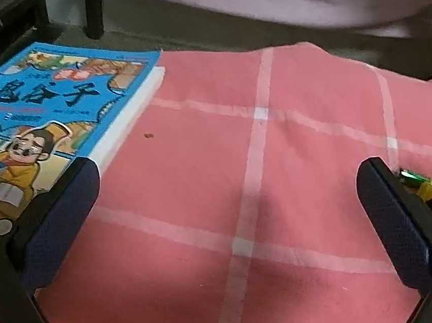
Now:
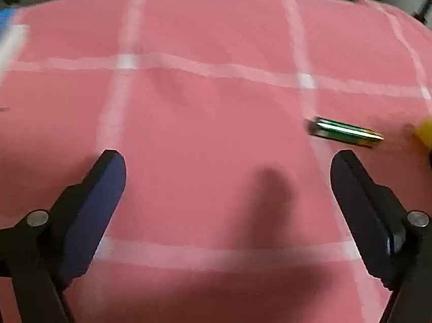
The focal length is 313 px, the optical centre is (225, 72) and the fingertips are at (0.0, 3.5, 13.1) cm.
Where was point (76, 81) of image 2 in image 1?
[219, 122]
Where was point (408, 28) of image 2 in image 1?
out of view
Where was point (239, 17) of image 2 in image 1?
[345, 87]
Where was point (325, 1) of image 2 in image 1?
[406, 80]
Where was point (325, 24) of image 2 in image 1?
[407, 99]
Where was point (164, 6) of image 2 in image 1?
[286, 72]
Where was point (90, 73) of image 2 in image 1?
[229, 118]
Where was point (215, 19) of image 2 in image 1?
[327, 87]
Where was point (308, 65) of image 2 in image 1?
[394, 131]
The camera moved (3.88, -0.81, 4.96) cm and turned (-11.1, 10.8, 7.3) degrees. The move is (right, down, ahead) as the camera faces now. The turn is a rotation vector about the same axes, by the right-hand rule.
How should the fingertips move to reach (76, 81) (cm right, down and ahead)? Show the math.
Same point in image 1: (219, 122)
Lens distortion: too large to triangulate
Estimated depth ≈ 15.3 cm
Right of the camera ≈ -7.9 cm
Down from the camera ≈ 0.4 cm
Offset = (right, down, depth) - fingertips = (-7.9, 0.4, 15.3) - (0.0, 3.5, 13.1) = (-7.9, -3.1, 2.2) cm
Would closing now pinch that exact spot? no
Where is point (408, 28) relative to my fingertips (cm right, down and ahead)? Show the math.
Same point in image 1: out of view, so can't triangulate
Estimated depth ≈ 24.4 cm
Right of the camera ≈ 16.5 cm
Down from the camera ≈ -4.0 cm
Offset = (right, down, depth) - fingertips = (16.5, -4.0, 24.4) - (0.0, 3.5, 13.1) = (16.5, -7.5, 11.3) cm
Would closing now pinch that exact spot? no
